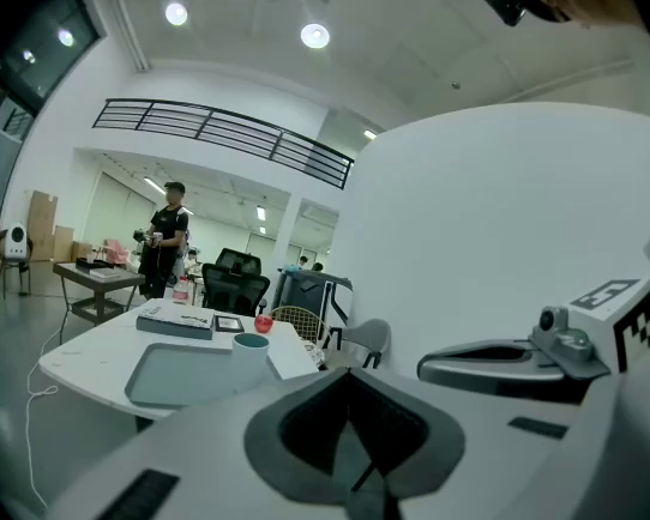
### Between point column 417, row 264 and the cup @ column 250, row 352, which is further from where the shot was taken?
Point column 417, row 264

### Between point column 331, row 175 and point column 383, row 188, which is further from where the shot was taken?
Point column 331, row 175

### Between point column 211, row 229 and point column 262, row 332, which is further from where the shot was taken?
Point column 211, row 229

### Between point column 247, row 203 and point column 371, row 179, which is further from where the shot was taken?
Point column 247, row 203

### Please compute the straight-line distance between point column 331, row 175 and point column 371, row 179.
1.17 m

